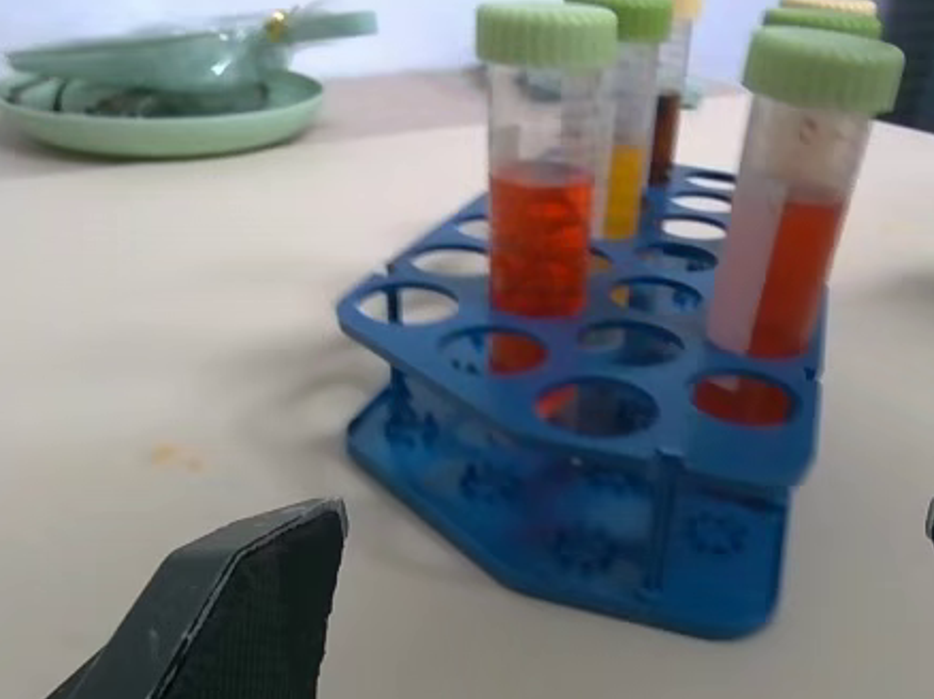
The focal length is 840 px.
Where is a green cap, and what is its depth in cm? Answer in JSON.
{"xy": [529, 35], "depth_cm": 19.5}
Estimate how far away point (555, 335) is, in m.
0.22
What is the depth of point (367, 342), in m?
0.22
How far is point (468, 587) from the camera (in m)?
0.20
